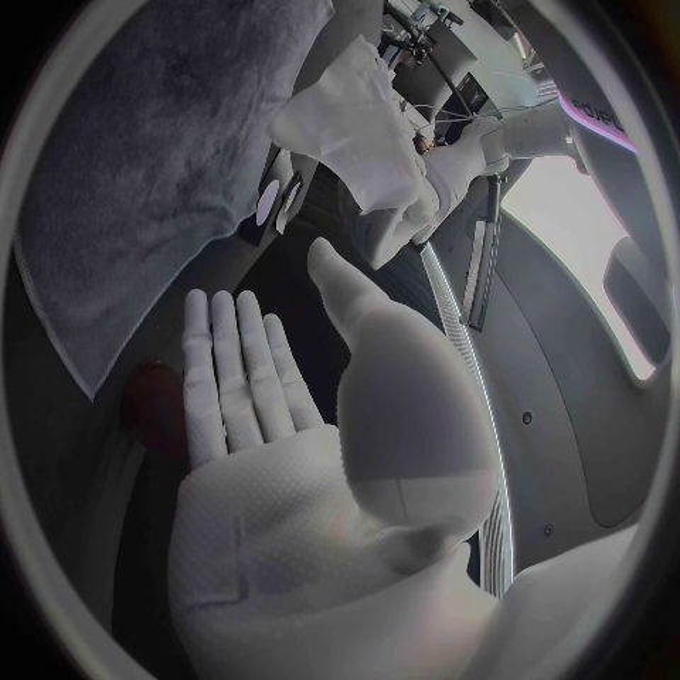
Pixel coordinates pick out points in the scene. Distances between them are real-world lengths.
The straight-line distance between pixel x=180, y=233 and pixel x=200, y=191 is 0.040 meters.
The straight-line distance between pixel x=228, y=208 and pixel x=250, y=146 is 0.073 meters.
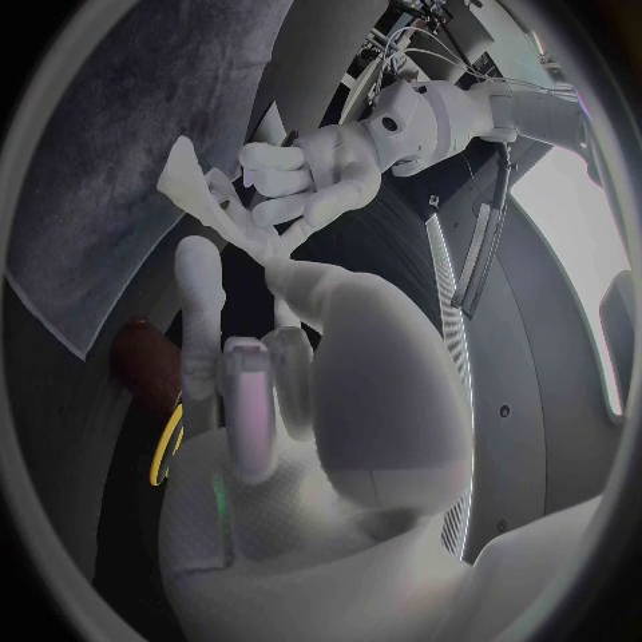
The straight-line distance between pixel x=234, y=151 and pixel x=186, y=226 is 0.121 meters.
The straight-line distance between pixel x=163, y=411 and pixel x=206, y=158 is 0.262 meters.
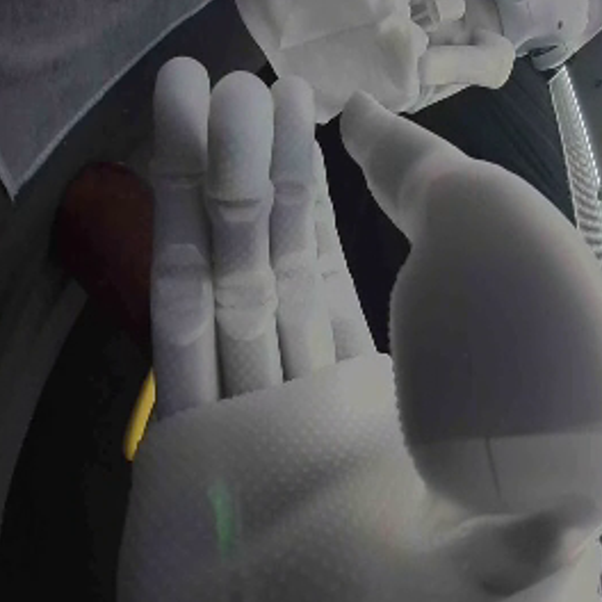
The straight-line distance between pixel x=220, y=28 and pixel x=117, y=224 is 0.182 meters.
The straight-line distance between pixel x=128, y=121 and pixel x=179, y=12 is 0.080 meters.
